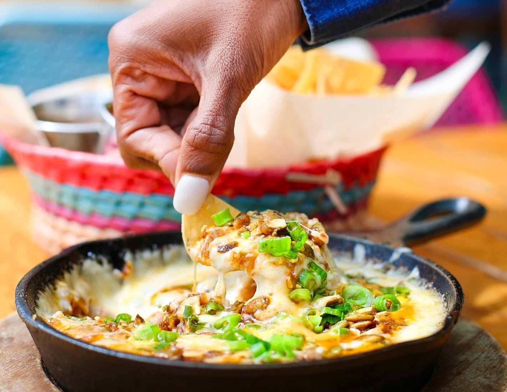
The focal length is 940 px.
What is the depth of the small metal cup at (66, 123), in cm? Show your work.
Edges: (37, 126), (110, 126)
Physical span ≈ 4.8 cm
Span in pixels = 110 - 37 = 73 px
Depth = focal length × physical span / span in pixels = 940 × 4.8 / 73 = 61.8 cm
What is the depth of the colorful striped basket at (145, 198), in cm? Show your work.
Edges: (0, 138), (386, 150)
Physical span ≈ 20.5 cm
Span in pixels = √((386 - 0)² + (150 - 138)²) = 386 px
Depth = focal length × physical span / span in pixels = 940 × 20.5 / 386 = 49.9 cm
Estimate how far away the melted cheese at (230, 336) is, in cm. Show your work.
Edges: (38, 295), (443, 318)
Physical span ≈ 16.7 cm
Span in pixels = √((443 - 38)² + (318 - 295)²) = 406 px
Depth = focal length × physical span / span in pixels = 940 × 16.7 / 406 = 38.7 cm
